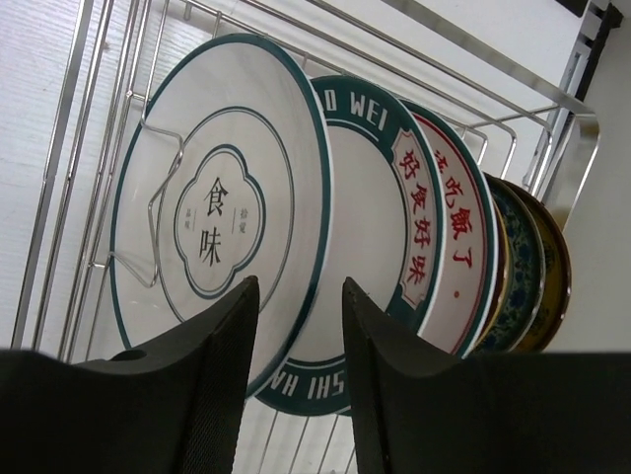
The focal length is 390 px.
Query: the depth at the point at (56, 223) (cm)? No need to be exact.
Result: 25
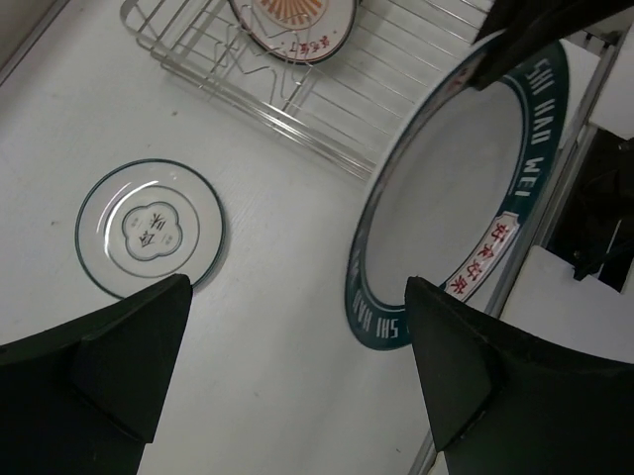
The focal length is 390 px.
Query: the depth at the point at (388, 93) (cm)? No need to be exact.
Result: 54
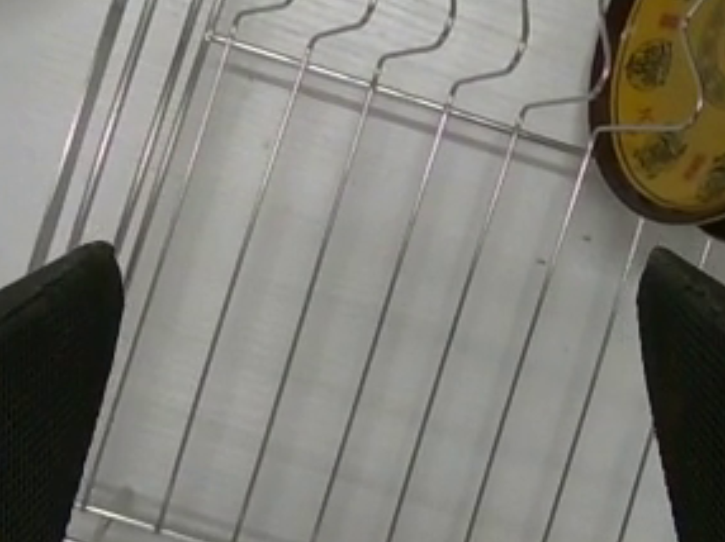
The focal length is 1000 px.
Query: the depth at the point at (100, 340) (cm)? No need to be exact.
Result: 14
